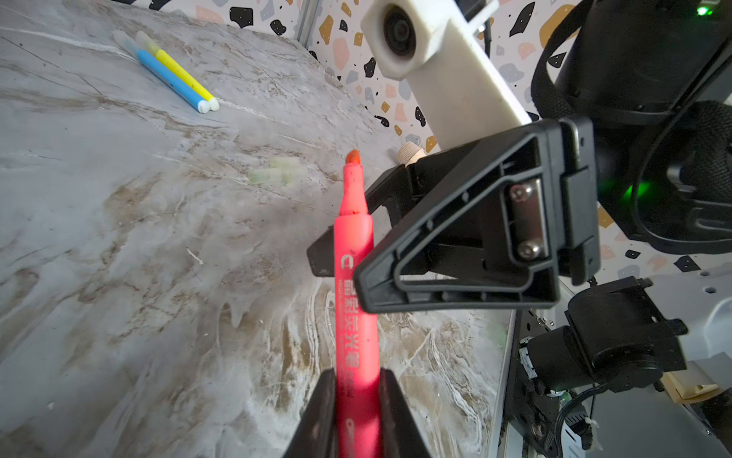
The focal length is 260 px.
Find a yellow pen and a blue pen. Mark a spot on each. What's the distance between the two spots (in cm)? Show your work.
Yellow pen: pixel (148, 45), depth ≈ 33.0 cm
Blue pen: pixel (126, 42), depth ≈ 32.1 cm
Difference in the image plane ≈ 2.1 cm
Depth difference = 33.0 − 32.1 = 0.9 cm
Straight-line distance = √(difference in the image plane² + depth difference²) = √(2.1² + 0.9²) = 2.3 cm
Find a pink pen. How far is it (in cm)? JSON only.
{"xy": [357, 325], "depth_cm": 8.5}
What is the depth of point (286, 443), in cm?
17.9
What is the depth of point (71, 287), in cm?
17.0
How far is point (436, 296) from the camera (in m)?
0.10
